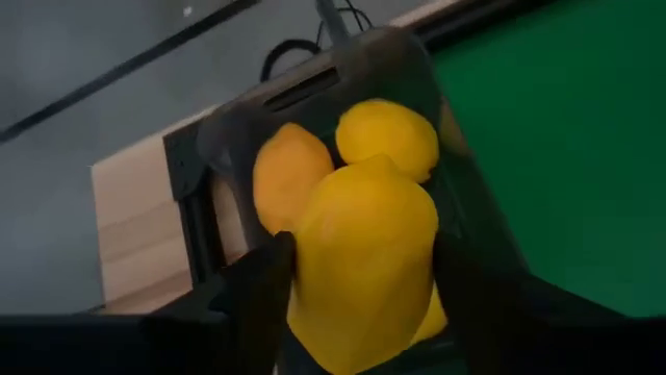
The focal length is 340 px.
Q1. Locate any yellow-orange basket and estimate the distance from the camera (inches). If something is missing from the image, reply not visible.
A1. not visible

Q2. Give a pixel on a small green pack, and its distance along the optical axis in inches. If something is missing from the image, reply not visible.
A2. not visible

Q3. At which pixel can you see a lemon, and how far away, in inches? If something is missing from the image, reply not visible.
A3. <364, 261>, 3.7 inches

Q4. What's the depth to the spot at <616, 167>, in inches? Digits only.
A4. 8.3

